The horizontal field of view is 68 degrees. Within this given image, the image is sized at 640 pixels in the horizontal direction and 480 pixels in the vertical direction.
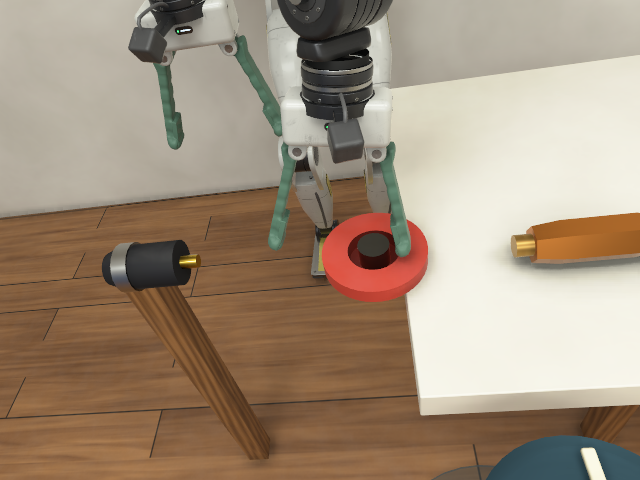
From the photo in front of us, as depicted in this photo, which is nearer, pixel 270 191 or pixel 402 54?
pixel 402 54

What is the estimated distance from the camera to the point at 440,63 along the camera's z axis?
154.5cm

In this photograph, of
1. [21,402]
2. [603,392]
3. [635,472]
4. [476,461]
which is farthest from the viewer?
[21,402]

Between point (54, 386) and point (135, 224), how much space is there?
69.0 cm

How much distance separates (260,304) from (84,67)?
3.199ft

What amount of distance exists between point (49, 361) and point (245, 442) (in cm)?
79.2

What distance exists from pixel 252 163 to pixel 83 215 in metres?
0.771

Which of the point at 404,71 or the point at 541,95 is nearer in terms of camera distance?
the point at 541,95

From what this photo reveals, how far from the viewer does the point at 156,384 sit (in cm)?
138.7

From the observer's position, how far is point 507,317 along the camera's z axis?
0.475 m

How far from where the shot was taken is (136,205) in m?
1.991

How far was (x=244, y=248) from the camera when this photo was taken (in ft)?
5.624

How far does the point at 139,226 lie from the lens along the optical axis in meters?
1.893

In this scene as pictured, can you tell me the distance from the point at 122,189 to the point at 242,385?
41.53 inches

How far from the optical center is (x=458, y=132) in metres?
0.695

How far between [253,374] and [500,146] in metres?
0.972

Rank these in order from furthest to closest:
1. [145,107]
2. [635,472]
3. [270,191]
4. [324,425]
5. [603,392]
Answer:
[270,191], [145,107], [324,425], [603,392], [635,472]

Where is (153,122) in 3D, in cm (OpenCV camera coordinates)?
(-60.2, -42.5, 172.4)

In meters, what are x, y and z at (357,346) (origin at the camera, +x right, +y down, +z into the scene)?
(0.107, 0.305, 1.367)

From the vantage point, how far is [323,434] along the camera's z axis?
1.209 metres

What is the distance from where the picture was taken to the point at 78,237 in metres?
1.907

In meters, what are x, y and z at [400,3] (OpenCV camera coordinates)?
(0.239, -0.701, 1.414)
